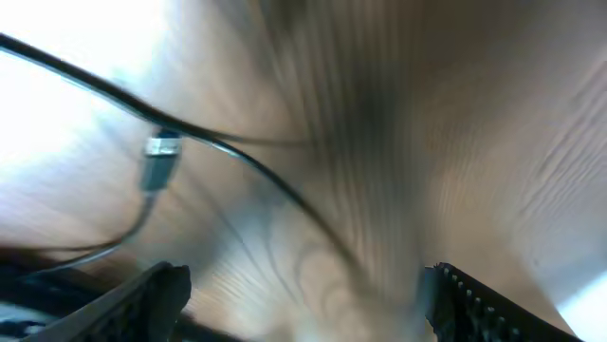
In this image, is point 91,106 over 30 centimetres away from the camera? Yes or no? no
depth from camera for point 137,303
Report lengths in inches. That's 2.9 inches.
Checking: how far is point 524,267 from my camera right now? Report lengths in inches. Looks like 20.4 inches.
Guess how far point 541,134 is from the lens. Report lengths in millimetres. Its depth is about 235 millimetres.
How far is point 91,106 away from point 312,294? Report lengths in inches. About 12.2 inches apart.
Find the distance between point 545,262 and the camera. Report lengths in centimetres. Looks like 52.5 centimetres.
